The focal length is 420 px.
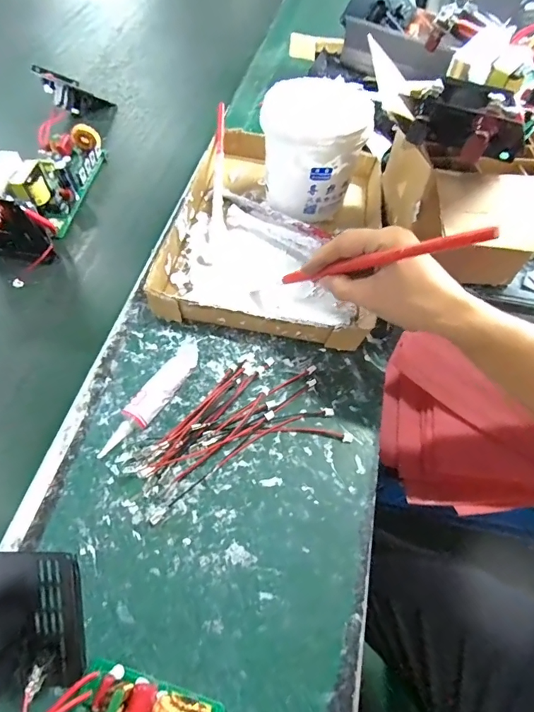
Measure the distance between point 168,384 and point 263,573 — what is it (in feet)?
0.592

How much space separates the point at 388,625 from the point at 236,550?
0.289m

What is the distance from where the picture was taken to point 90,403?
1.312ft

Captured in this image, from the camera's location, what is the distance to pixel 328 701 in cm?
29.0

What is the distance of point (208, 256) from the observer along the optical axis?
1.626 feet

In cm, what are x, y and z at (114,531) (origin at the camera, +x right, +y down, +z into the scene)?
(-12.4, 14.2, 34.1)

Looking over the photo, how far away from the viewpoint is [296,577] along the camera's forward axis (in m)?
0.329

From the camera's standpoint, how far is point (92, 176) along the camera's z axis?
1.906 feet

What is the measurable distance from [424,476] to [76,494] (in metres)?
0.687

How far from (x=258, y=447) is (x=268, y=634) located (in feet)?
0.466

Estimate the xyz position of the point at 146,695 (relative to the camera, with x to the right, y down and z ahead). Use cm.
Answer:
(-7.8, 22.1, 27.5)

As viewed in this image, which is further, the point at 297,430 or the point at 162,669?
the point at 297,430

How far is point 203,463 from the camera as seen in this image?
1.223 ft

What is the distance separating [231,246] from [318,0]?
80.0cm

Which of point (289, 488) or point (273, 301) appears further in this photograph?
point (273, 301)

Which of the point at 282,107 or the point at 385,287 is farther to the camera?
the point at 282,107

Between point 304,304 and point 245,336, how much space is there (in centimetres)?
7.7

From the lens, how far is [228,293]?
0.470m

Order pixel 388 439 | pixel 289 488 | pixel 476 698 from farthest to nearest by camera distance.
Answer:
pixel 388 439 → pixel 476 698 → pixel 289 488

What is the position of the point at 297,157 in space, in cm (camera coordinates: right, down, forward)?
(3.4, -22.2, 47.2)

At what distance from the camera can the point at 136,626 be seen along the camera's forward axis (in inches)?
12.17

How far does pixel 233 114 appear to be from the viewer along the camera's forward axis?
69.2 centimetres

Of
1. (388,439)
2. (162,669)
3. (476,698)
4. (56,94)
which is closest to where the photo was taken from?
(162,669)
